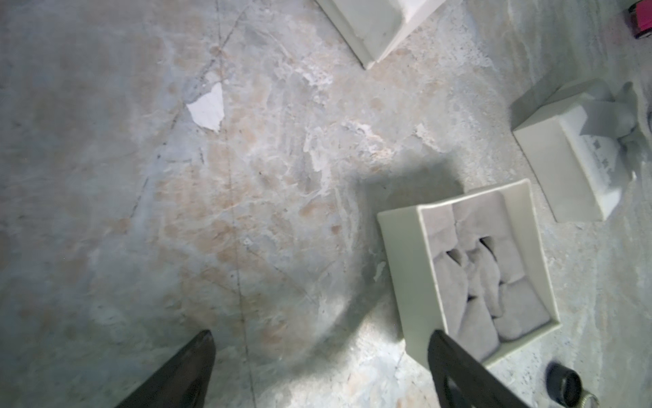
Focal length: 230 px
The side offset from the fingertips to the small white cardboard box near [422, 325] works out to 47 millimetres to the right.
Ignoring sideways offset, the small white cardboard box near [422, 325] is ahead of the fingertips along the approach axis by 10 millimetres.
